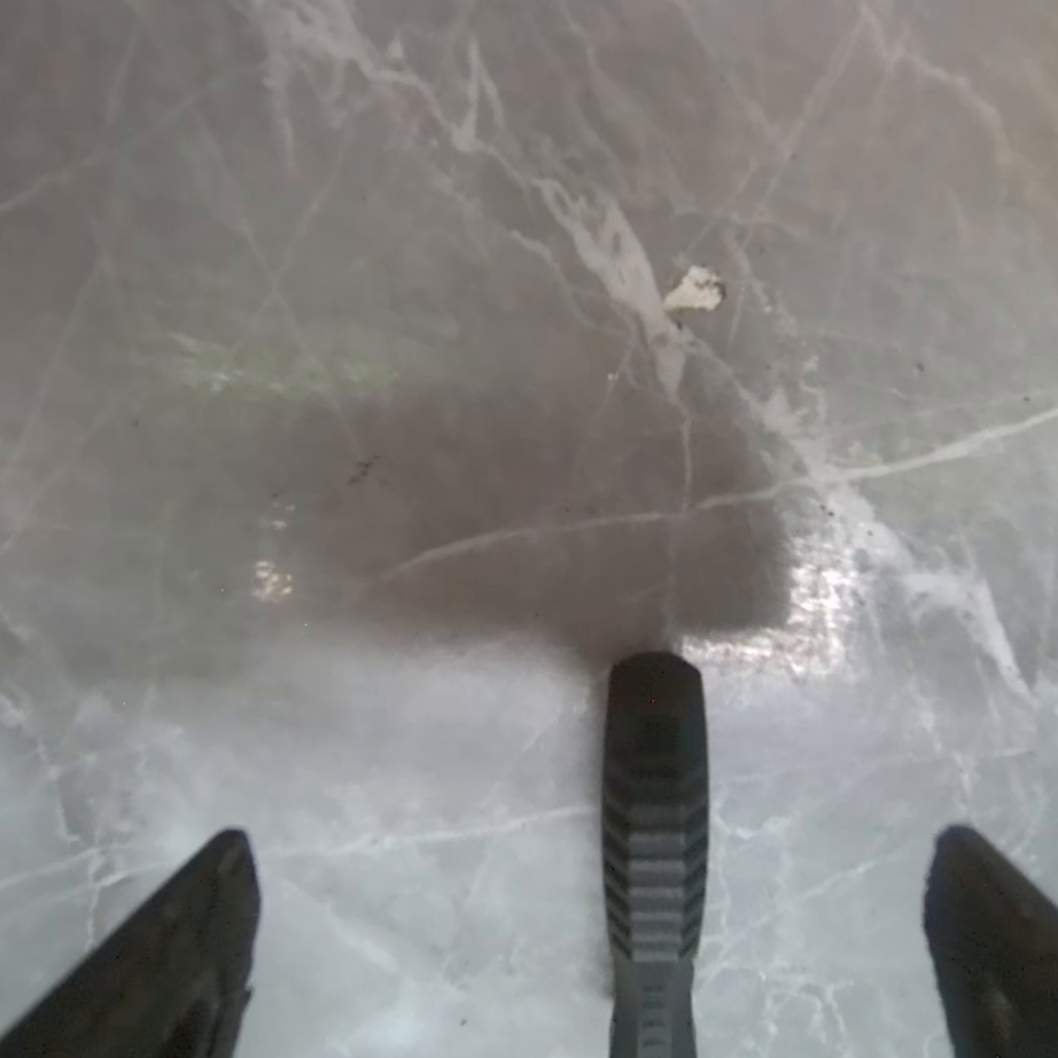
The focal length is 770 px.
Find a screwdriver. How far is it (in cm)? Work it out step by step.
Pixel: (652, 722)
Endpoints: (605, 894), (705, 894)
Apparent size = 705 - 605 = 100 px
Real size ~ 1.5 cm
Distance from the camera = focal length * real size / apparent size = 770 * 1.5 / 100 = 11.6 cm
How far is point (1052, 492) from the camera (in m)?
0.12
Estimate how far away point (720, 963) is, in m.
0.14
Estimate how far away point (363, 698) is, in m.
0.12
